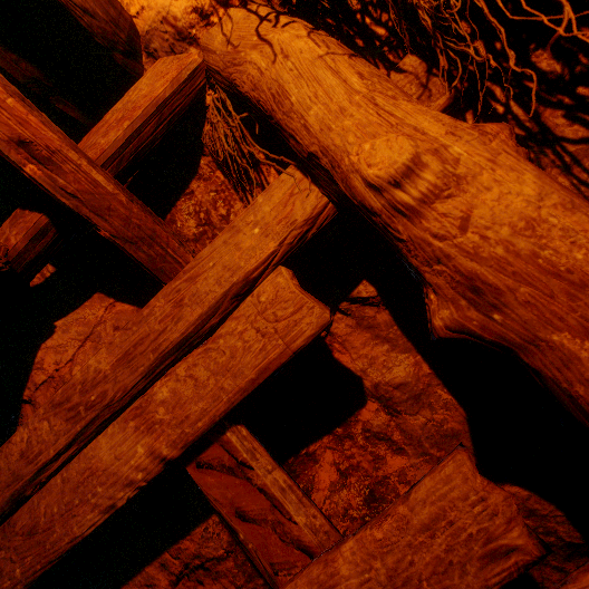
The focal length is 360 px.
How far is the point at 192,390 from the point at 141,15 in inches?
54.3

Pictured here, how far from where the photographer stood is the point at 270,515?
1108 millimetres

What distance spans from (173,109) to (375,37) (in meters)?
0.90

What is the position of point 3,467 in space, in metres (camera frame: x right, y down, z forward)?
(-1.14, 0.68, 1.37)

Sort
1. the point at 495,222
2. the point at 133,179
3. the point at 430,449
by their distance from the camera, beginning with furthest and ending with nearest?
the point at 133,179 > the point at 430,449 > the point at 495,222

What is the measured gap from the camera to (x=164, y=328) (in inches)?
50.2

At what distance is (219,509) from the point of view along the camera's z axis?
1166 mm

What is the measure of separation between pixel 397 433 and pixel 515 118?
1.30 metres

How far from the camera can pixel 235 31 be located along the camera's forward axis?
1157mm

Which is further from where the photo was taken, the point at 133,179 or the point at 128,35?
the point at 133,179

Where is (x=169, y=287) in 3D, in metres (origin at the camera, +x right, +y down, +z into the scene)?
(-0.47, -0.03, 1.31)

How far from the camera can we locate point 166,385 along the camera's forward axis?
1.22 m

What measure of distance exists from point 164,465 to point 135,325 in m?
0.50

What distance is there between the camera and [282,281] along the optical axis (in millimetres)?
1170

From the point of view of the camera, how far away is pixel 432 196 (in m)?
0.77

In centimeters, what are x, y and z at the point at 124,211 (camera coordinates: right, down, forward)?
(-64, -31, 129)

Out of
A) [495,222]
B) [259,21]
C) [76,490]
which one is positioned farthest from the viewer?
[76,490]

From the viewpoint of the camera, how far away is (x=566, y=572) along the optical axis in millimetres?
1294

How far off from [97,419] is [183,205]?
1021mm

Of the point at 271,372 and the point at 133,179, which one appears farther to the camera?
the point at 133,179

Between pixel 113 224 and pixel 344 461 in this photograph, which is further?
pixel 344 461

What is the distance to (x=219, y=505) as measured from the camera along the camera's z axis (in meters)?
1.16

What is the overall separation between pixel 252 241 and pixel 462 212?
0.69 meters
